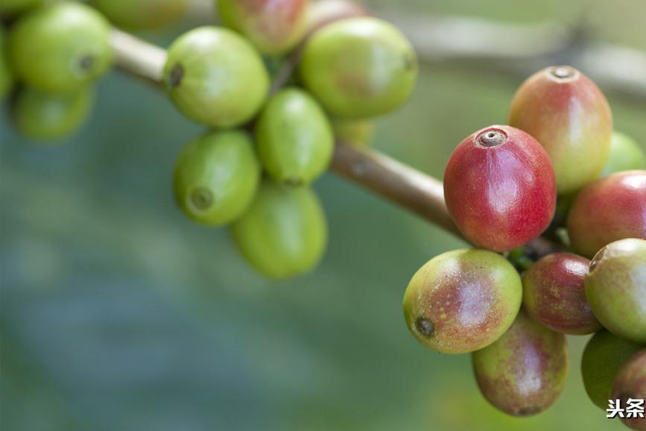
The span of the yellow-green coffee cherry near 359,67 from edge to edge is 14 mm.
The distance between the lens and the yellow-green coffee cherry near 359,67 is 157 mm.
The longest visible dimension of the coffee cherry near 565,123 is 15 mm.
